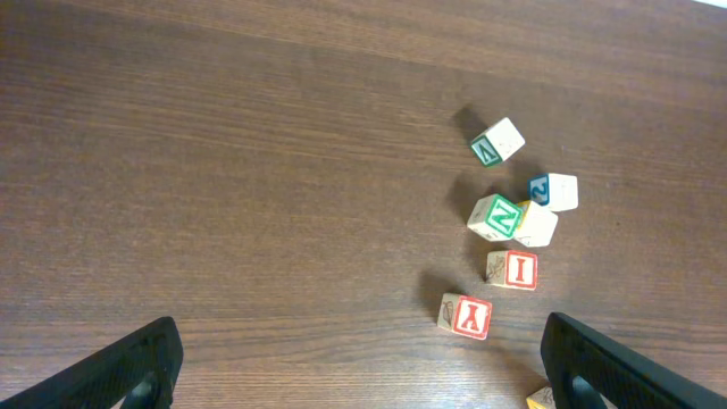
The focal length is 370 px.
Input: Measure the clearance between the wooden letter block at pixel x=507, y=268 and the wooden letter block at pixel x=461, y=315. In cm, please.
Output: Around 2.0 centimeters.
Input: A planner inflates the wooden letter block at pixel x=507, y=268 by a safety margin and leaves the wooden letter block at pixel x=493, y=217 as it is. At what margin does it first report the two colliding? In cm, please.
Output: Around 0.9 centimeters.
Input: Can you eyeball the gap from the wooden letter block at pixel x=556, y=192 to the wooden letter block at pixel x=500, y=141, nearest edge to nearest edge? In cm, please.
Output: Around 3.4 centimeters.
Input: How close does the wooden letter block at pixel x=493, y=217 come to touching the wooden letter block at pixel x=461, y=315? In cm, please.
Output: Around 5.7 centimeters.
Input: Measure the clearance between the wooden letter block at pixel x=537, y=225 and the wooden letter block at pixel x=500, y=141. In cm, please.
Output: Around 4.1 centimeters.
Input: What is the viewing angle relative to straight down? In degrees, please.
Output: Around 16°.
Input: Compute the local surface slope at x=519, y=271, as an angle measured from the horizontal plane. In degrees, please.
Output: Around 1°.
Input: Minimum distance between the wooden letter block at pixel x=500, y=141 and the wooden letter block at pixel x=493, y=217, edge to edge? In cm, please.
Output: Around 3.3 centimeters.
